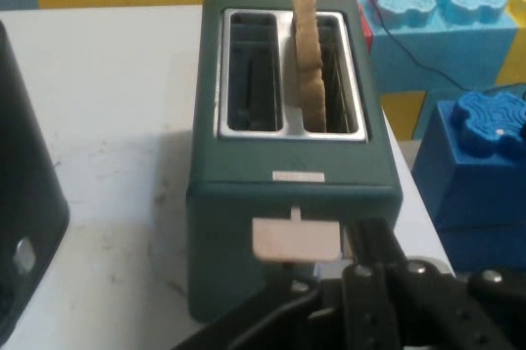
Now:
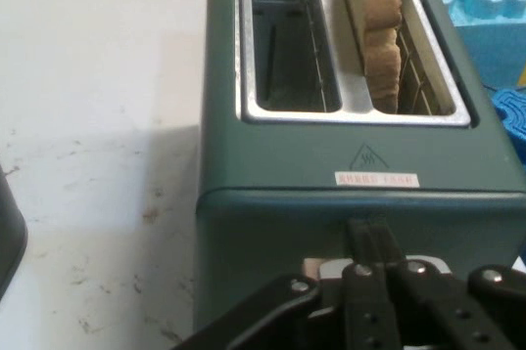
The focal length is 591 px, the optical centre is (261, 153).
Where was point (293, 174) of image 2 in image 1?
[246, 172]
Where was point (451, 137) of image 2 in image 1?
[351, 148]
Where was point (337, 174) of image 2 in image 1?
[274, 173]
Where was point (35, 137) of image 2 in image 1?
[72, 139]
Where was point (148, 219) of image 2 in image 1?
[158, 203]
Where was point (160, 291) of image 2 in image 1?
[166, 254]
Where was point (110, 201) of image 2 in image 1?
[129, 188]
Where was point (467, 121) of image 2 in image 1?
[365, 137]
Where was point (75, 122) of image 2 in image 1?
[102, 127]
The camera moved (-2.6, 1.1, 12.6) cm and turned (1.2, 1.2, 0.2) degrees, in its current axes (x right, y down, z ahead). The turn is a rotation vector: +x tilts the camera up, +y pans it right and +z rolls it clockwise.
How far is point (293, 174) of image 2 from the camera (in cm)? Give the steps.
Same point in image 1: (246, 172)
Lens distortion: small
Corrected for the turn = (246, 172) rotated by (-1.2, -1.2, -0.2) degrees = (234, 184)
Disparity in x = 234 - 293 = -59 px
Pixels from centre = 234 - 261 = -27 px
Depth = (focal length * move right - pixels from centre * move ahead) / disparity = (591 * (-2.6) - (-27) * 12.6) / (-59) = (-1536.6 - (-340.2)) / (-59) = -1196.4 / (-59) = 20.3 cm
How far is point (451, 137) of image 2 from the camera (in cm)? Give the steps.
Same point in image 1: (351, 148)
Lens distortion: small
Corrected for the turn = (351, 148) rotated by (-1.2, -1.2, -0.2) degrees = (338, 160)
Disparity in x = 338 - 451 = -113 px
Pixels from centre = 338 - 261 = 77 px
Depth = (focal length * move right - pixels from centre * move ahead) / disparity = (591 * (-2.6) - 77 * 12.6) / (-113) = (-1536.6 - 970.2) / (-113) = -2506.8 / (-113) = 22.2 cm
